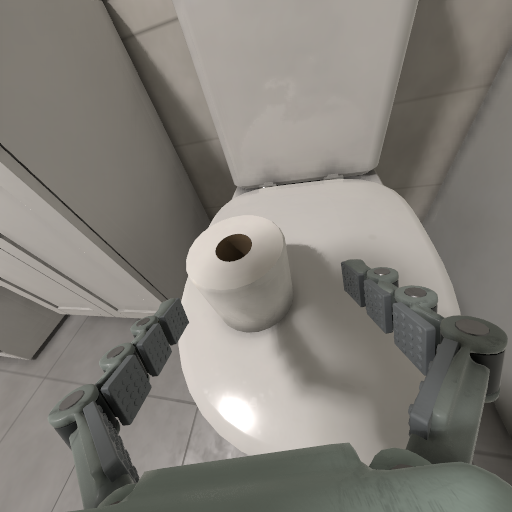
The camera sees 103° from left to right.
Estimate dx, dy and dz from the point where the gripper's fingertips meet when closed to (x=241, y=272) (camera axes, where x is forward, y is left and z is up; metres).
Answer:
(0.040, 0.017, 0.012)

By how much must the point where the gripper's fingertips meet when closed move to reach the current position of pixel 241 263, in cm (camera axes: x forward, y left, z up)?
(4.8, 1.7, 2.0)

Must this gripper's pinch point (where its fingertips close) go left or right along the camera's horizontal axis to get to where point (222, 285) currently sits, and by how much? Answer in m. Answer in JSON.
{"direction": "left", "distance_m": 0.034}

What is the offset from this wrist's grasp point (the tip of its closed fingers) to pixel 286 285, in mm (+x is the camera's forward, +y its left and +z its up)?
(76, -30, -5)

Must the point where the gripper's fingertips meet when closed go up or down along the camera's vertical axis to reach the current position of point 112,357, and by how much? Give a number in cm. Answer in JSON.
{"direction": "down", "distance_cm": 2.1}

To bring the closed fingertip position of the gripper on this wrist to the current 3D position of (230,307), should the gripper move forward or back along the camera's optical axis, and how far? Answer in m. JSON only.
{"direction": "forward", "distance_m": 0.052}

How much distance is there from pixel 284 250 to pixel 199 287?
88 mm

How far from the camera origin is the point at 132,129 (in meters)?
0.516

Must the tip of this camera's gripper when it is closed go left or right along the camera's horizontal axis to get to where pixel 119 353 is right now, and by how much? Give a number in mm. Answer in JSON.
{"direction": "left", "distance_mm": 69}

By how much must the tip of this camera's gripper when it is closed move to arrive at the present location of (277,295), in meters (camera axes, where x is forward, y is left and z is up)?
(0.065, -0.019, -0.014)

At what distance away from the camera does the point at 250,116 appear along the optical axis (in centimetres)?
42.2

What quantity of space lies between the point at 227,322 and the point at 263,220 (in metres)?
0.128

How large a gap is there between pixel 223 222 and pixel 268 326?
13.5 cm

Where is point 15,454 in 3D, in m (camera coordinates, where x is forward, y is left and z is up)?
(0.633, 0.748, -0.617)

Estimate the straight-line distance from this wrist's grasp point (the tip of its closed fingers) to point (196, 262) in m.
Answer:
0.092

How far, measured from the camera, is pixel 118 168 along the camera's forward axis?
0.475 metres

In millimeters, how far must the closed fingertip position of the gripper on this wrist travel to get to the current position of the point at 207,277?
67

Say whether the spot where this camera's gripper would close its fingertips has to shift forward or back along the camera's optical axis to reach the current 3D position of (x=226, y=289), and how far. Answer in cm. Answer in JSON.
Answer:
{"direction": "forward", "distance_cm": 3.2}

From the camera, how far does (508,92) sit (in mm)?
425

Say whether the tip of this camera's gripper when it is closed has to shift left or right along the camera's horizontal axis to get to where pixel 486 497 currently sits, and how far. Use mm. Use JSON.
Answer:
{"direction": "right", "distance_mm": 26}
